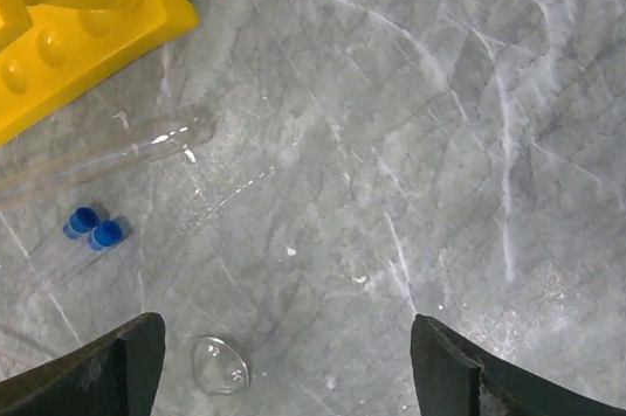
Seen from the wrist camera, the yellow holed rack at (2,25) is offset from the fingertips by 0.080 m to the left.
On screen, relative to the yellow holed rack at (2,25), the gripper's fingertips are lower.
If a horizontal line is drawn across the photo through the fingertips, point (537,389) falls below it.
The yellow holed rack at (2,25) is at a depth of 0.142 m.
